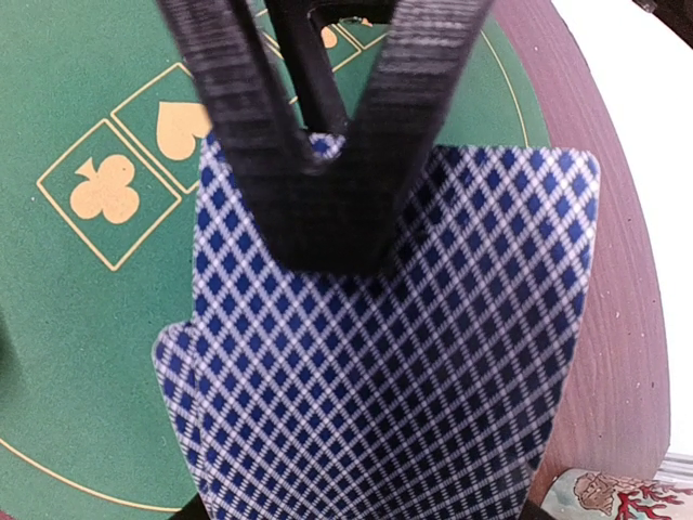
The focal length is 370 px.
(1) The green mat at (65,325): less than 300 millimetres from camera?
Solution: yep
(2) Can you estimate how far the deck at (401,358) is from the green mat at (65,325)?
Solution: ~139 millimetres
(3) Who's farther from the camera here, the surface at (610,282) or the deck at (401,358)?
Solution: the surface at (610,282)
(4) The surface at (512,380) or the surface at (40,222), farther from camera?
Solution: the surface at (40,222)
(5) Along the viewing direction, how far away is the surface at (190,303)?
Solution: ~140 millimetres
